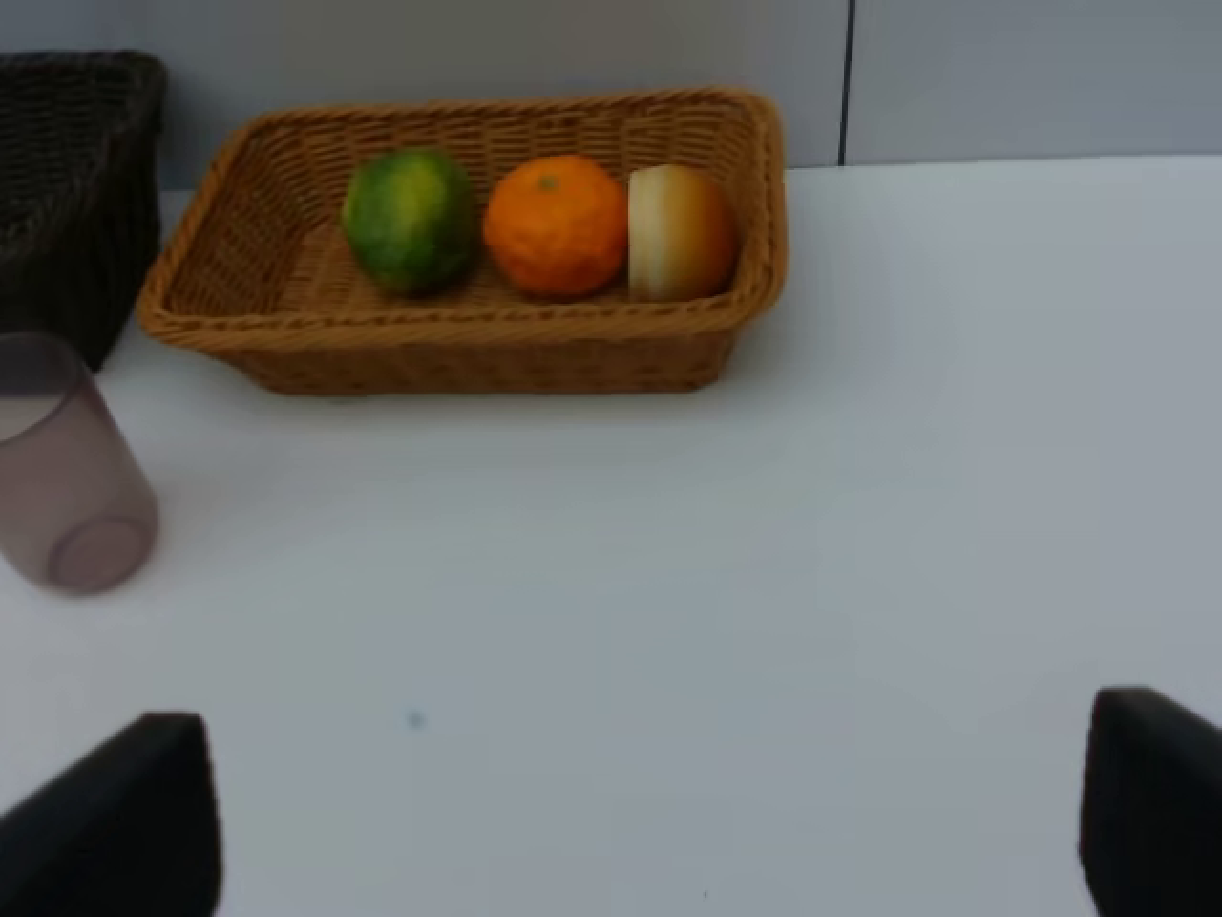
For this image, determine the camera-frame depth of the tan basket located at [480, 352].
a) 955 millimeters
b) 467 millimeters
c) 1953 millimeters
b
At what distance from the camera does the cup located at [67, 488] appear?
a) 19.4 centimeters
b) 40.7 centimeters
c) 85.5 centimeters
b
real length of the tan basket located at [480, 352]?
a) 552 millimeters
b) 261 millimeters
b
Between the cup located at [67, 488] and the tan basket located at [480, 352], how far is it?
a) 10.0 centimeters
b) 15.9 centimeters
b
